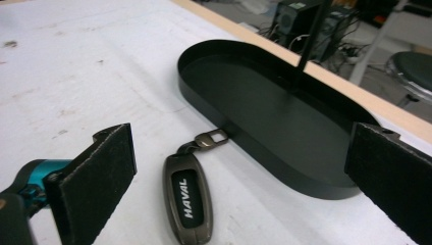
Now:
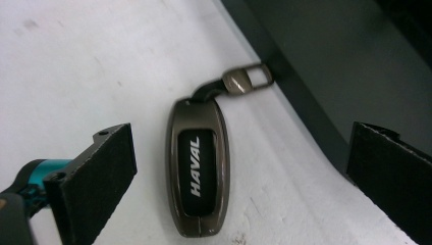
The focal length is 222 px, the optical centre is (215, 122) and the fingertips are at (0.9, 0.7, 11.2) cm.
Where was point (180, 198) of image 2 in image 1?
[179, 218]
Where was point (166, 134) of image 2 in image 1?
[162, 180]
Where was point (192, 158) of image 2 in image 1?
[182, 192]
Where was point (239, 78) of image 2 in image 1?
[205, 138]
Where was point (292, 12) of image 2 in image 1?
[232, 99]
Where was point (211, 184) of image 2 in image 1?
[199, 206]
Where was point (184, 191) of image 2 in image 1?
[181, 214]
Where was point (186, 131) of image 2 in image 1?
[176, 172]
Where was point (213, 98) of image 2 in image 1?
[191, 153]
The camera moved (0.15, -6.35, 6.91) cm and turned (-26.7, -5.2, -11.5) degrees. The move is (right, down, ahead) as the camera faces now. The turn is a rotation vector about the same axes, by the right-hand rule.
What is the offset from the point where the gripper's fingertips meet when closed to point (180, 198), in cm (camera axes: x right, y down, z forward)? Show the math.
In image 1: (179, 218)
Lens distortion: small
Corrected for the turn = (179, 218) rotated by (26.7, 5.2, 11.5) degrees = (195, 103)
Shift in y = 103 − 198 = -95 px
Pixels from centre = 103 − 122 = -19 px
Depth = (focal length × move down − pixels from centre × move ahead) / shift = (222 × (-6.35) − (-19) × 6.91) / (-95) = (-1409.7 − (-131.29)) / (-95) = -1278.41 / (-95) = 13.5 cm
Right of the camera = (x − centre x) × depth / focal length = (180 − 215) × 13.5 / 222 = -2.1 cm
Down from the camera = (y − centre y) × depth / focal length = (198 − 122) × 13.5 / 222 = 4.6 cm
Offset = (right, down, depth) − fingertips = (-2.1, 4.6, 13.5) − (0.9, 0.7, 11.2) = (-3.0, 3.9, 2.3) cm
Between the fingers? no
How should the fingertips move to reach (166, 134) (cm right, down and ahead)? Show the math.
In image 1: (162, 180)
Lens distortion: small
Corrected for the turn = (162, 180) rotated by (26.7, 5.2, 11.5) degrees = (183, 66)
Shift in y = 66 − 134 = -68 px
Pixels from centre = 66 − 122 = -56 px
Depth = (focal length × move down − pixels from centre × move ahead) / shift = (222 × (-6.35) − (-56) × 6.91) / (-68) = (-1409.7 − (-386.96)) / (-68) = -1022.74 / (-68) = 15.0 cm
Right of the camera = (x − centre x) × depth / focal length = (166 − 215) × 15.0 / 222 = -3.3 cm
Down from the camera = (y − centre y) × depth / focal length = (134 − 122) × 15.0 / 222 = 0.8 cm
Offset = (right, down, depth) − fingertips = (-3.3, 0.8, 15.0) − (0.9, 0.7, 11.2) = (-4.2, 0.1, 3.8) cm
Between the fingers? no
